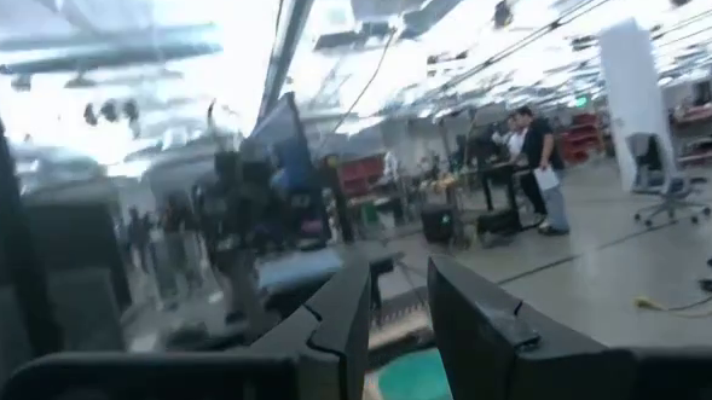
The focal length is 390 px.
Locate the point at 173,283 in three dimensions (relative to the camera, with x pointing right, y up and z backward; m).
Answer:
(-1.734, -0.793, -3.719)

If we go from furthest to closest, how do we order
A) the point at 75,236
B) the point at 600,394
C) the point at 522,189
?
the point at 522,189, the point at 75,236, the point at 600,394

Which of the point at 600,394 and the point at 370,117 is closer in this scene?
the point at 600,394

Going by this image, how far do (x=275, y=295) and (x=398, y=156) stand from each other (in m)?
4.442

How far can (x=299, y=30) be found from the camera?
4257 mm

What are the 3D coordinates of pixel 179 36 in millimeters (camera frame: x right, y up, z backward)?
(-1949, 1802, -4322)

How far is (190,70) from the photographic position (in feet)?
14.857

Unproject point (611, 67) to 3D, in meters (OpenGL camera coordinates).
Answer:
(3.043, 1.586, -4.606)

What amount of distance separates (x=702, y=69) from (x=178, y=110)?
6.481 metres

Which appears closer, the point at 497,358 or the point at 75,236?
the point at 497,358

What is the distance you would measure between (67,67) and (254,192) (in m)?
4.892

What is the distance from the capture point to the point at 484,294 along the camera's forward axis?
7.9 cm

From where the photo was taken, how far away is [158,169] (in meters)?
4.653

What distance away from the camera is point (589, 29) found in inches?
198.62

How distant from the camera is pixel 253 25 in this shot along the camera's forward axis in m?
4.413

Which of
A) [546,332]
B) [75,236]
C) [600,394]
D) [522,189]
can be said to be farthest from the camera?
[522,189]

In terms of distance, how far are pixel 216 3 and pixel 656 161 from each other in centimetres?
504.1

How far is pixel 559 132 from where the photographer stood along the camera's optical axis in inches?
215.98

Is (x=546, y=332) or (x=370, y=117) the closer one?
(x=546, y=332)

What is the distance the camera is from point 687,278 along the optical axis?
9.456ft

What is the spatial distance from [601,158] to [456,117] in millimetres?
2479

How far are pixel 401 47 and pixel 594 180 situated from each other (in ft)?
12.048

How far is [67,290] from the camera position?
1579 mm
